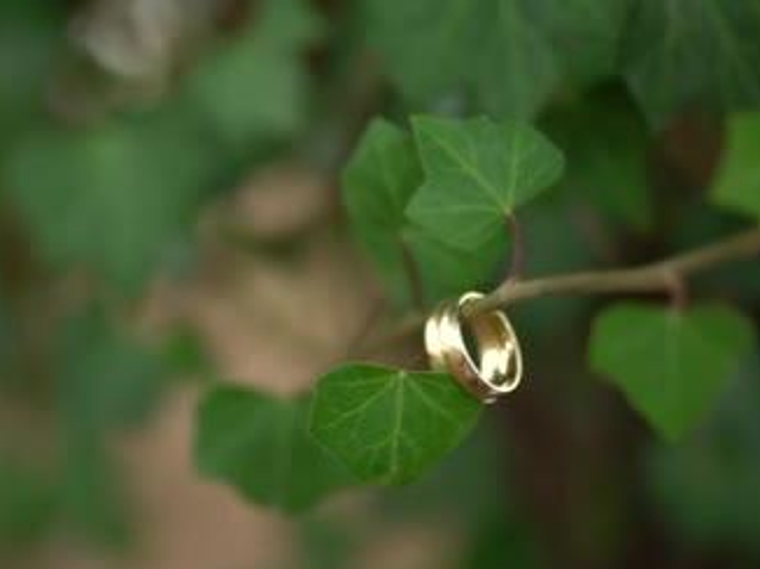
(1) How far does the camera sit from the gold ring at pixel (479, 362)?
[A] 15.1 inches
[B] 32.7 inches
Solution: [A] 15.1 inches
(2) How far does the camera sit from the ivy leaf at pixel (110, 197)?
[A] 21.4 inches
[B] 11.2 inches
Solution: [A] 21.4 inches
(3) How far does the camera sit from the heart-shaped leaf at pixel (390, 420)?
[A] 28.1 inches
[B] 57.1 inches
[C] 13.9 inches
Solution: [C] 13.9 inches
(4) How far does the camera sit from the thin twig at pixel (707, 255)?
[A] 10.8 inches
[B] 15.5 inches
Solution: [B] 15.5 inches
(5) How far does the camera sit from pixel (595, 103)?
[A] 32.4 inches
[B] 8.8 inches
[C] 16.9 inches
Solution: [C] 16.9 inches
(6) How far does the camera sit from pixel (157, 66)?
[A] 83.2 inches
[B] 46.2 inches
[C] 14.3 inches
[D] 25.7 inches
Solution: [D] 25.7 inches
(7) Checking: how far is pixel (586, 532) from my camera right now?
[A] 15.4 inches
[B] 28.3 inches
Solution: [B] 28.3 inches
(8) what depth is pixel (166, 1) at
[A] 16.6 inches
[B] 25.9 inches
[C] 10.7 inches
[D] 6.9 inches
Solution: [B] 25.9 inches
